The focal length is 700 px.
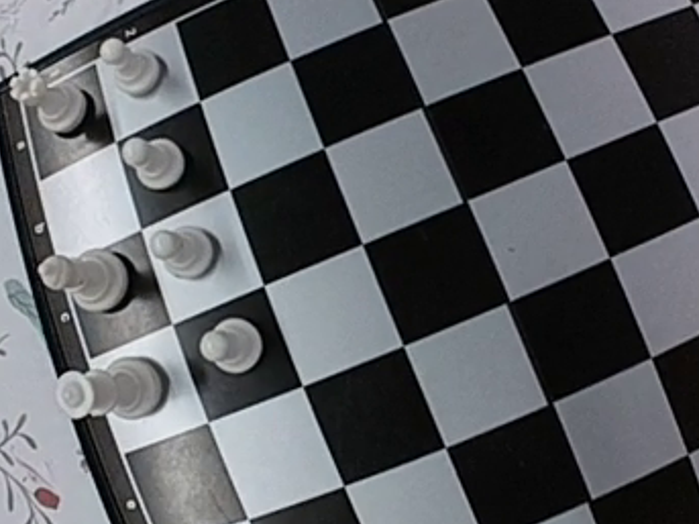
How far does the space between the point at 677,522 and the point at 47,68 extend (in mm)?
255

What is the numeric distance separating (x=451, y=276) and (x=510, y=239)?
2.0 centimetres

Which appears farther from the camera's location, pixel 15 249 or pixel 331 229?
pixel 15 249

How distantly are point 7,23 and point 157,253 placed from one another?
0.469ft

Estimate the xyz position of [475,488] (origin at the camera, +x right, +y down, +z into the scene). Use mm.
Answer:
(35, 65, 189)

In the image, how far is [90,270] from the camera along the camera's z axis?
20.0 centimetres

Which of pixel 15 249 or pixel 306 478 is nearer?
pixel 306 478

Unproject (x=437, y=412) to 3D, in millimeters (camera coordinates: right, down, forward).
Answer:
(24, 43, 193)

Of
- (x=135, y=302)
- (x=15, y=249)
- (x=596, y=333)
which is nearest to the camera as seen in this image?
(x=596, y=333)

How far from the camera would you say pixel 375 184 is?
7.98 inches

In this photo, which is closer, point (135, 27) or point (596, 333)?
point (596, 333)

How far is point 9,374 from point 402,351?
0.479 feet

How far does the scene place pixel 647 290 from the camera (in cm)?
18.7

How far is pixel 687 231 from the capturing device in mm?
187

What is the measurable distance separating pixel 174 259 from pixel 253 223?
0.087ft

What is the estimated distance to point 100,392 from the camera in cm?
17.5

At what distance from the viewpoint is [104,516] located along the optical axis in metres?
0.222

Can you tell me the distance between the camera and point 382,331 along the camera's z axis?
198 mm

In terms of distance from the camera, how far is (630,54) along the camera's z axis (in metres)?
0.195

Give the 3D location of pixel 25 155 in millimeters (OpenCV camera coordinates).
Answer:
(-113, -36, 223)

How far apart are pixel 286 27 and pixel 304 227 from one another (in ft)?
0.214

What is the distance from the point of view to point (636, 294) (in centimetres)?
18.8

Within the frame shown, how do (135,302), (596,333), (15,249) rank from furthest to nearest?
(15,249) > (135,302) > (596,333)
